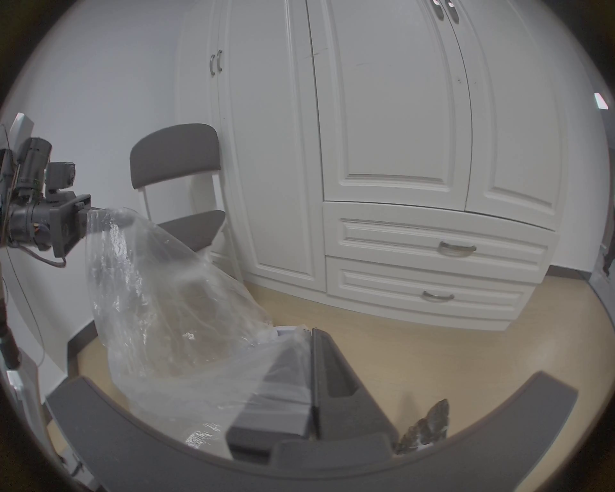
Looking at this photo, what's the depth of the surface at [209, 115], in centimeters? Somewhere near 51.3 centimetres.
How far back from the lens is the surface at [194, 148], in centimeters? Maybe 49.0 centimetres.
From this vantage point, how far off is the surface at [328, 200], in centimeters? Roughly 48.4 centimetres from the viewpoint.
How far is the surface at [323, 148] from where the picture was taken, in centimeters? Roughly 42.1 centimetres.
depth from camera for the surface at [315, 243]
I need it in centimeters. I'd say 57.1 centimetres.
Need depth of the surface at [416, 129] from the camera. I need it in centimeters. Estimated at 30.4 centimetres.
Report the point-to-point distance between the surface at [328, 200] and the surface at [194, 148]. I need it in centimeters. Around 53.6 centimetres, point to point.
